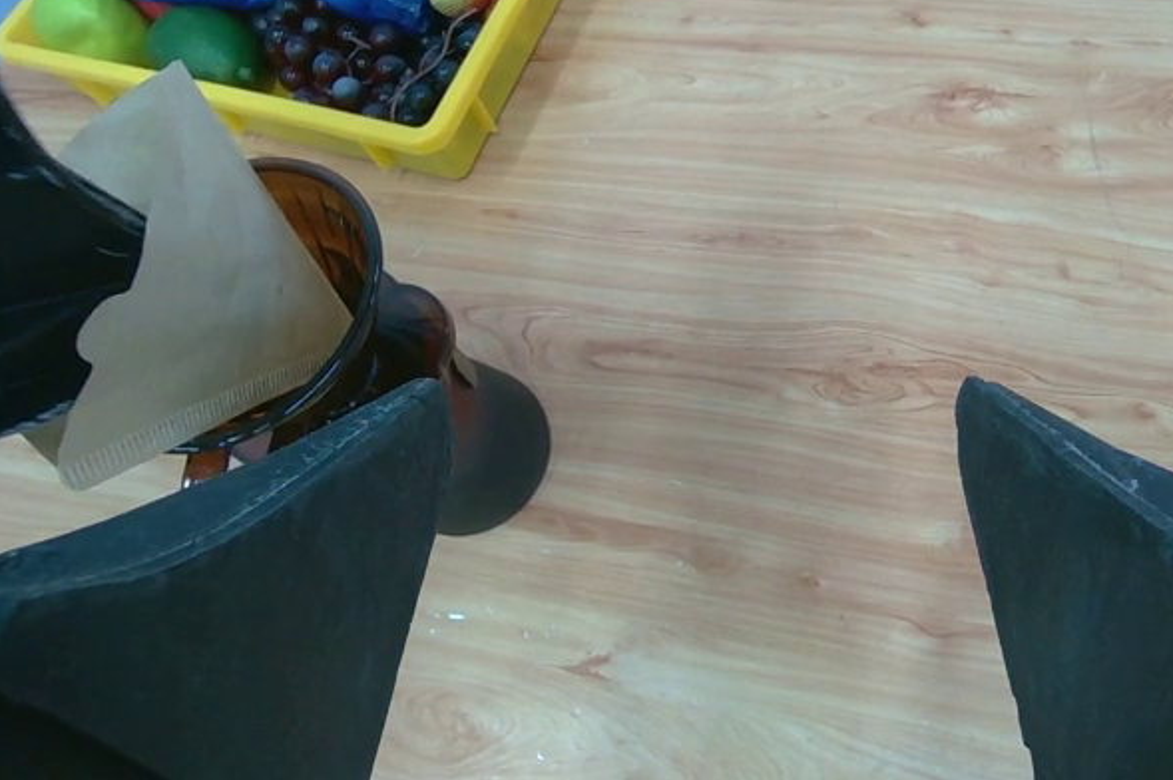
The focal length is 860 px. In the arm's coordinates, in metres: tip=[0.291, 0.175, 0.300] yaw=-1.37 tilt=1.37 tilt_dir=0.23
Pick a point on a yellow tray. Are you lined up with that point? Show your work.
Yellow tray: at (435, 146)
Going straight down, the gripper lands at: (791, 621)
Offset right in the picture ≈ -0.186 m
Offset up in the picture ≈ 0.253 m
Picture right, in the arm's axes = (cos(yaw), sin(yaw)) = (cos(-1.37), sin(-1.37)) = (0.199, -0.980)
Picture up, in the arm's axes = (-sin(yaw), cos(yaw)) = (0.980, 0.199)
Move = offset right · picture right + offset up · picture up = -0.186 · (0.199, -0.980) + 0.253 · (0.980, 0.199) = (0.211, 0.233) m
Goal = tip + move = (0.291, 0.175) + (0.211, 0.233) = (0.502, 0.408) m
Distance to move = √(0.211² + 0.233²) = 0.314 m
Lined up (within 0.02 m)? 0.314 ≥ 0.02, so no
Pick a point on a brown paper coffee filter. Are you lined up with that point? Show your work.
Brown paper coffee filter: at (224, 329)
Going straight down, the gripper lands at: (791, 621)
Offset right in the picture ≈ -0.145 m
Offset up in the picture ≈ 0.055 m
Picture right, in the arm's axes = (cos(yaw), sin(yaw)) = (cos(-1.37), sin(-1.37)) = (0.199, -0.980)
Picture up, in the arm's axes = (-sin(yaw), cos(yaw)) = (0.980, 0.199)
Move = offset right · picture right + offset up · picture up = -0.145 · (0.199, -0.980) + 0.055 · (0.980, 0.199) = (0.025, 0.153) m
Goal = tip + move = (0.291, 0.175) + (0.025, 0.153) = (0.316, 0.328) m
Distance to move = √(0.025² + 0.153²) = 0.155 m
Lined up (within 0.02 m)? 0.155 ≥ 0.02, so no
